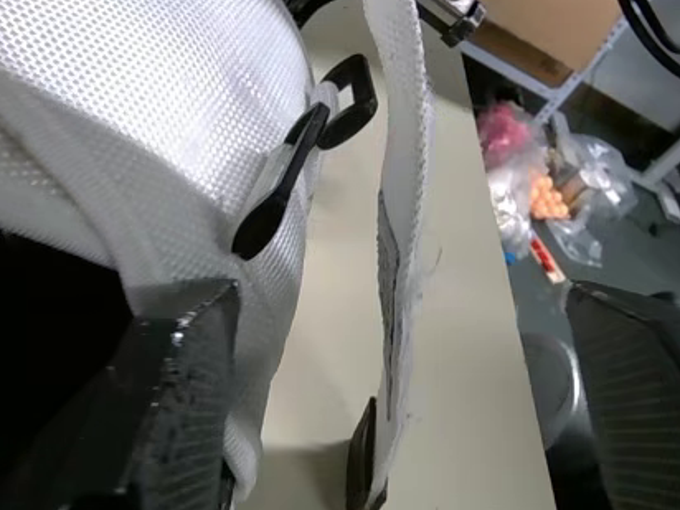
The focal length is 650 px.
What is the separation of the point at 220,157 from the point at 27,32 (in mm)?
32

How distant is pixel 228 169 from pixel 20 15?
0.120ft

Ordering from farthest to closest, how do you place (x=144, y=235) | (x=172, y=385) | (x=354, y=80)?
(x=354, y=80) → (x=144, y=235) → (x=172, y=385)

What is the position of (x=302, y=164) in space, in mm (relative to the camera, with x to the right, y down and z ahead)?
(-7, -17, 118)

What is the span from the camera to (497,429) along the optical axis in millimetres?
170

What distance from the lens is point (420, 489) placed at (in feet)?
0.48

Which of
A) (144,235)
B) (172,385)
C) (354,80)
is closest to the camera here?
(172,385)

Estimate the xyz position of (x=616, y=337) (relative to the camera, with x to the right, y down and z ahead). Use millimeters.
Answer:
(37, 11, 85)

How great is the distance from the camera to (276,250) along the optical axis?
11.0 cm

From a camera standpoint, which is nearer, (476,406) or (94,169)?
(94,169)

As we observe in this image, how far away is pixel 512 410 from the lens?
0.582ft

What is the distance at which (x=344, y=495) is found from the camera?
0.450ft

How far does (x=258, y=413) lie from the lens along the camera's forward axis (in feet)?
0.40

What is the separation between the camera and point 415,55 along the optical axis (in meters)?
0.09

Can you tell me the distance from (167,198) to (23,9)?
1.36 inches

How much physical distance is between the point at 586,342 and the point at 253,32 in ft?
0.29

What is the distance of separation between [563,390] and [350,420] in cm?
21.5

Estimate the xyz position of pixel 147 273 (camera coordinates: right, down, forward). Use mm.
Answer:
(-28, 3, 95)

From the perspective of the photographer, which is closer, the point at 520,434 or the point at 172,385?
the point at 172,385

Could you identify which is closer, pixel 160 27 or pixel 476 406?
pixel 160 27

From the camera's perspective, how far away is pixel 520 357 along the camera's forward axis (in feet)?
0.63

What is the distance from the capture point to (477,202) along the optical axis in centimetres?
23.5
